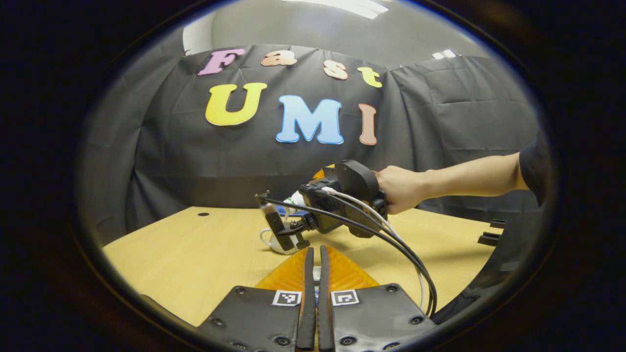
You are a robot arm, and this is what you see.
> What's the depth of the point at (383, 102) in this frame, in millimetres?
Its depth is about 981 millimetres.
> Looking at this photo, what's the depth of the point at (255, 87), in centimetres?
73.8 centimetres, roughly.
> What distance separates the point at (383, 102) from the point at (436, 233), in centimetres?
About 107.4 centimetres apart.
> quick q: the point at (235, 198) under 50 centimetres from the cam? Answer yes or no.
No.
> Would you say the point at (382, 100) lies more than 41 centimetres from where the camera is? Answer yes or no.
Yes.
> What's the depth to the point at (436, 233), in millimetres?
That's 399 millimetres.
